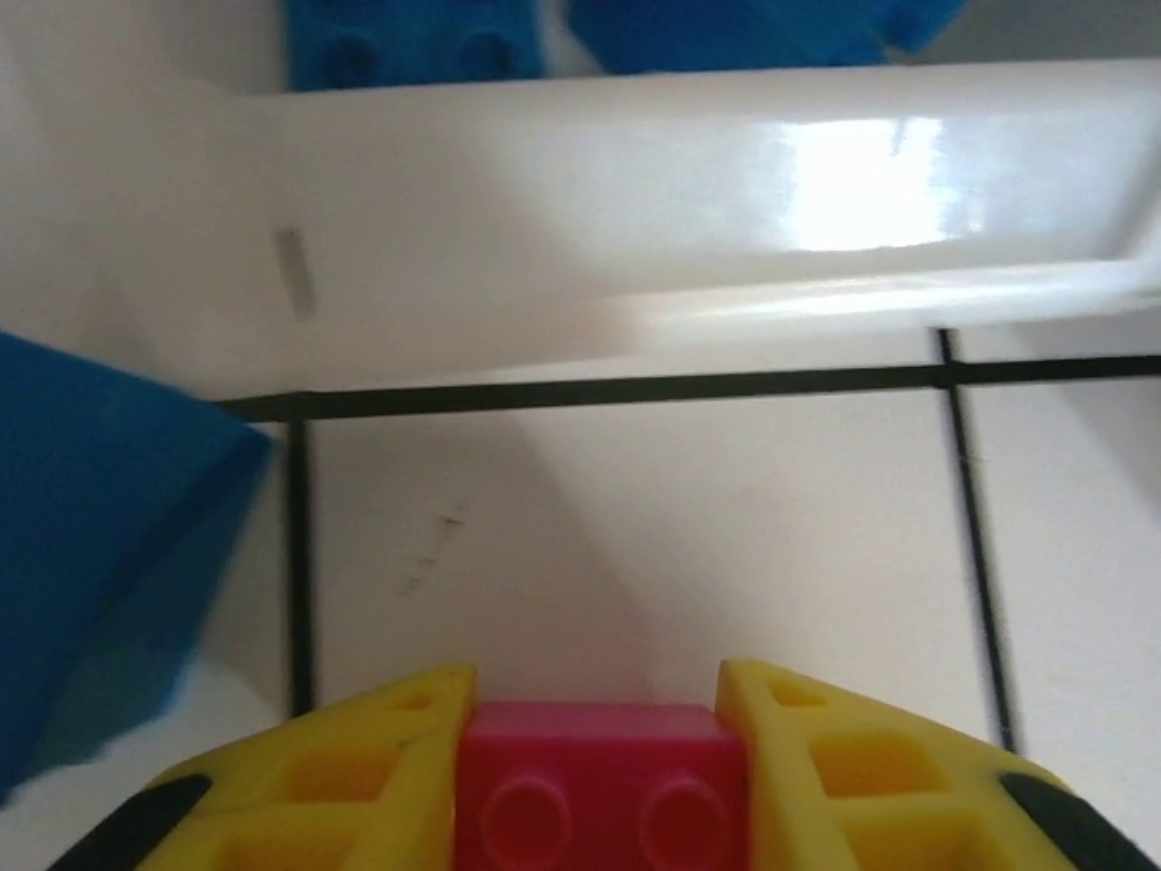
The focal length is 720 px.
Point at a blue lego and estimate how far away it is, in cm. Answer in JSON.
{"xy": [345, 44], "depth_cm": 8.6}
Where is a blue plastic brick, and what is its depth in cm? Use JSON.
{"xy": [127, 476], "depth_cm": 6.9}
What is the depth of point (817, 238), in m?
0.07
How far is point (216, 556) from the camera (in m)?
0.09
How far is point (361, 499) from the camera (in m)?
0.10
